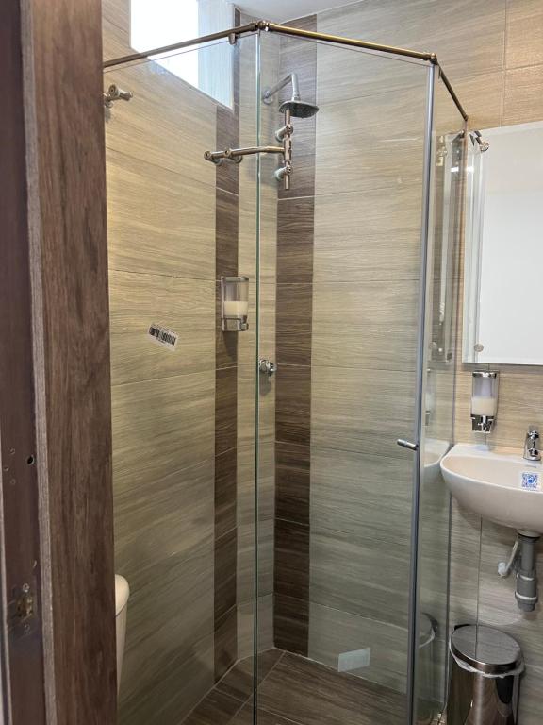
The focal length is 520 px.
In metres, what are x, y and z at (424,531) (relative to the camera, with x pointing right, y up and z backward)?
(0.51, -0.56, -1.74)

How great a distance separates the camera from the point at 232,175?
1575 mm

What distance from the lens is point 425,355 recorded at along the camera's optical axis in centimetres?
167

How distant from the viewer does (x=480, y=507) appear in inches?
63.3

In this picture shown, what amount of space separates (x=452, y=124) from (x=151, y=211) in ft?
3.40

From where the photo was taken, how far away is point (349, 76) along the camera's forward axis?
5.44 feet

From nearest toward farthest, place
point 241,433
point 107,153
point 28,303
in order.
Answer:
point 28,303 < point 107,153 < point 241,433

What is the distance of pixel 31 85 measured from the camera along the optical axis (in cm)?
51

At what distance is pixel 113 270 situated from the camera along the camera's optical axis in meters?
1.42

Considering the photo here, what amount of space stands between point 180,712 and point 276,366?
45.9 inches

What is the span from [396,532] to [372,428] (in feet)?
1.19

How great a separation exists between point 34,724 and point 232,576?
4.06 feet

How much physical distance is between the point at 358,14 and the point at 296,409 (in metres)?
1.50

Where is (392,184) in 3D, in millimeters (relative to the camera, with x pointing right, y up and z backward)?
(397, 582, -1703)

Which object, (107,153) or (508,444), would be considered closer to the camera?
(107,153)

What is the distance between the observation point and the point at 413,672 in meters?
1.73

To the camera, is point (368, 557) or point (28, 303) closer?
point (28, 303)

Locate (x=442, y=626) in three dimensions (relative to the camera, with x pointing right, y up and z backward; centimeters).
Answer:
(64, -99, -194)

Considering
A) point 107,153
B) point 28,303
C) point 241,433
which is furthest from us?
point 241,433

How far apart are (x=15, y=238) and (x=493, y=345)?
65.6 inches

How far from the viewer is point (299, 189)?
5.57ft

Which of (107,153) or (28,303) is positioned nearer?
(28,303)

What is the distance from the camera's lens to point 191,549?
66.0 inches
